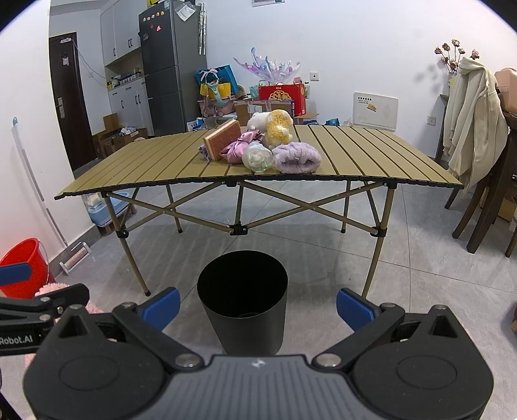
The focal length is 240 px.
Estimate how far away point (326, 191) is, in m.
1.50
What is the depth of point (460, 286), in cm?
76.5
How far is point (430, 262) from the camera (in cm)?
91.1
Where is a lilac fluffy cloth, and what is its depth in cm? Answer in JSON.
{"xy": [293, 158], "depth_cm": 45.9}
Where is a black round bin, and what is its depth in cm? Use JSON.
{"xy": [243, 286], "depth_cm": 71.6}
